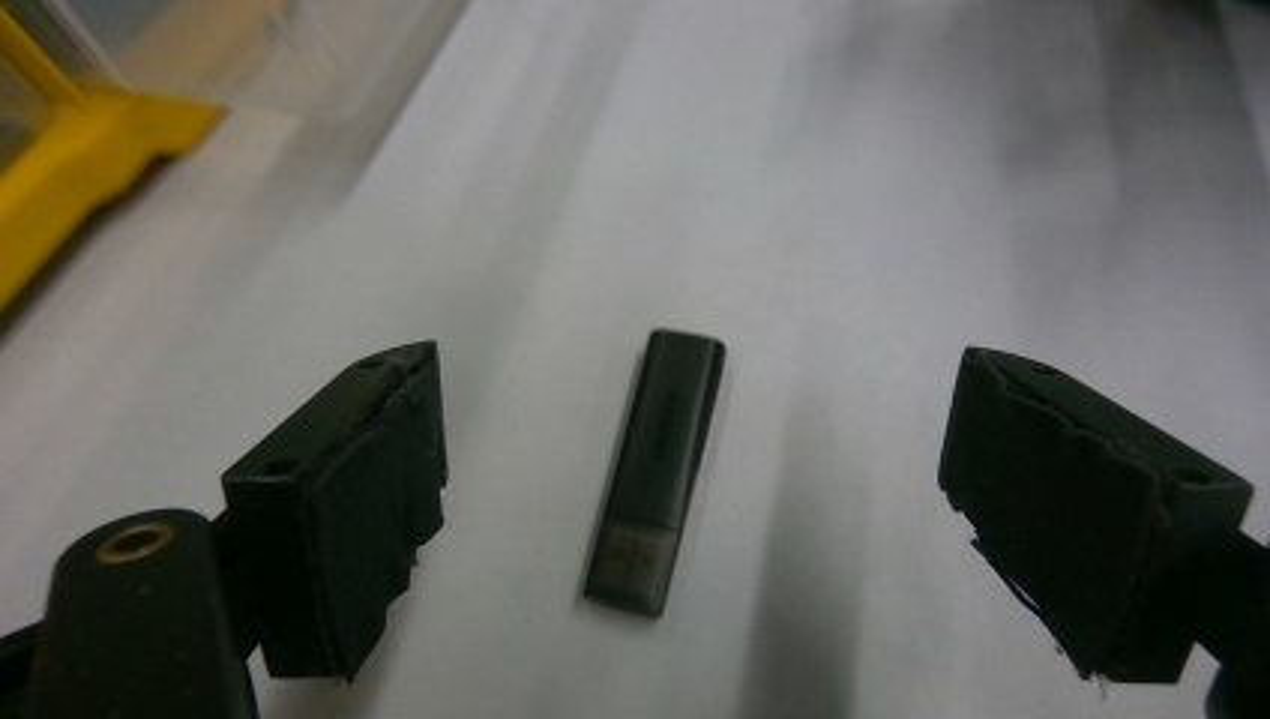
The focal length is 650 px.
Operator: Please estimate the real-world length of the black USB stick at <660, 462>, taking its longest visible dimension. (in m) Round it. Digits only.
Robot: 0.06
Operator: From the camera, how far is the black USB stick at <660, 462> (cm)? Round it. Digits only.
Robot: 14
